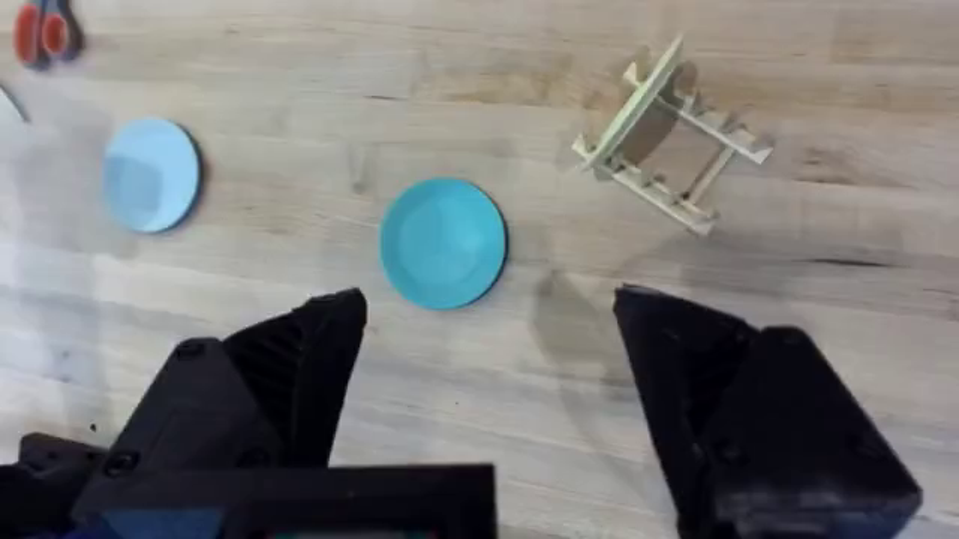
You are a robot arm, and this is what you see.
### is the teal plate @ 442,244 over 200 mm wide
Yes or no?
No.

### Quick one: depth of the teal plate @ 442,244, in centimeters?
48 cm.

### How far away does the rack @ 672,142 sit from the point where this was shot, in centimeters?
44 cm.

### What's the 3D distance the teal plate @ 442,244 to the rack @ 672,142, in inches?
8 in.

